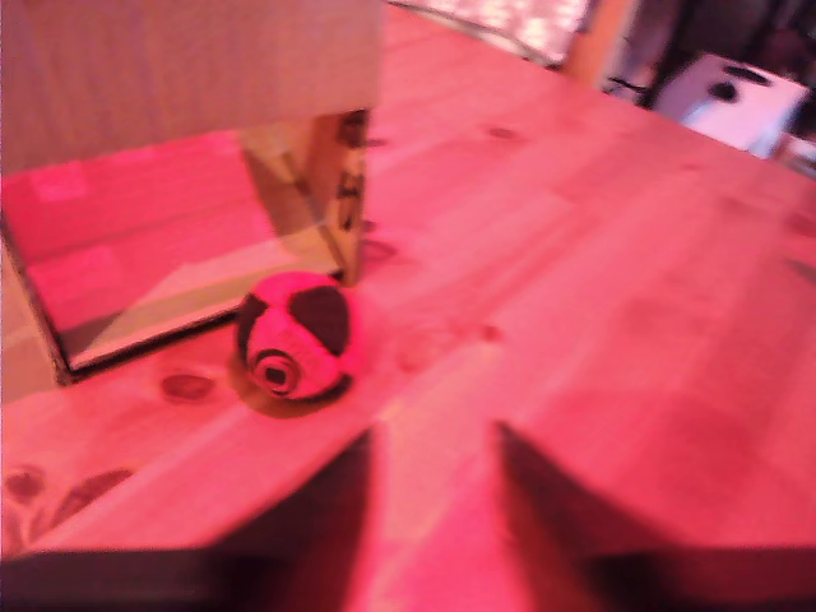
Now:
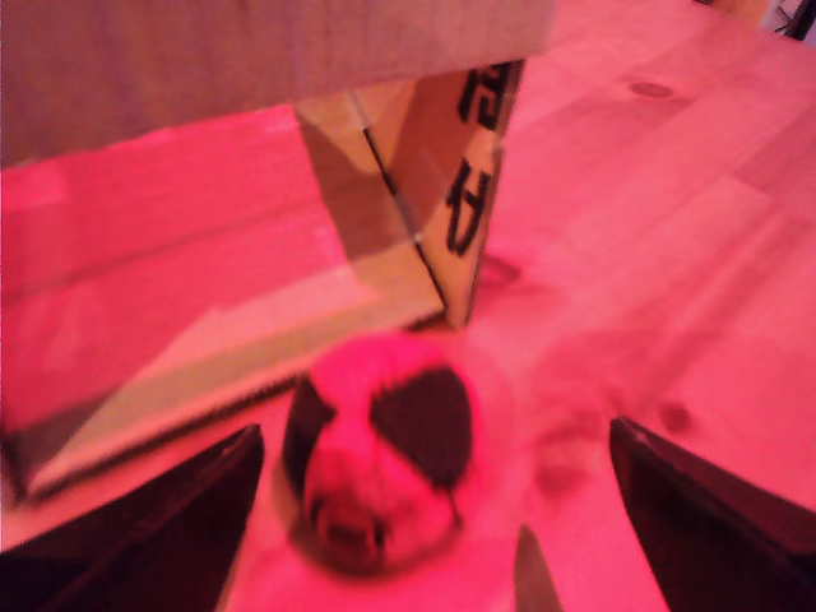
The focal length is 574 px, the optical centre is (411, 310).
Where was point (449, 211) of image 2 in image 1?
[338, 202]
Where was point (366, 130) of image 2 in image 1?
[284, 154]
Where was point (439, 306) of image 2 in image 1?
[337, 268]
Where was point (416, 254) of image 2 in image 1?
[320, 233]
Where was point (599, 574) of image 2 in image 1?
[430, 410]
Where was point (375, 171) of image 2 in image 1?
[290, 180]
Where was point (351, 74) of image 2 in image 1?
[271, 114]
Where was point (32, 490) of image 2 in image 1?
[73, 366]
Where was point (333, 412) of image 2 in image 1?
[266, 306]
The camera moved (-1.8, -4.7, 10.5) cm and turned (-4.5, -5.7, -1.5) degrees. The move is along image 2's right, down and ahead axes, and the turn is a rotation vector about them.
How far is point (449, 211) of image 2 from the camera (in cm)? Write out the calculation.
Same point in image 1: (338, 202)
Lens distortion: small
With the camera's turn undone = (338, 202) rotated by (4.5, 5.7, 1.5) degrees = (398, 154)
Parallax in y = 154 - 211 = -57 px
Pixels from centre = 154 - 310 = -156 px
Depth = (focal length * move down - pixels from centre * move ahead) / parallax = (574 * (-4.7) - (-156) * 10.5) / (-57) = (-2697.8 - (-1638)) / (-57) = -1059.8 / (-57) = 18.6 cm
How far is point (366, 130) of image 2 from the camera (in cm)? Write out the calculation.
Same point in image 1: (284, 154)
Lens distortion: small
With the camera's turn undone = (284, 154) rotated by (4.5, 5.7, 1.5) degrees = (345, 105)
Parallax in y = 105 - 130 = -25 px
Pixels from centre = 105 - 310 = -205 px
Depth = (focal length * move down - pixels from centre * move ahead) / parallax = (574 * (-4.7) - (-205) * 10.5) / (-25) = (-2697.8 - (-2152.5)) / (-25) = -545.3 / (-25) = 21.8 cm
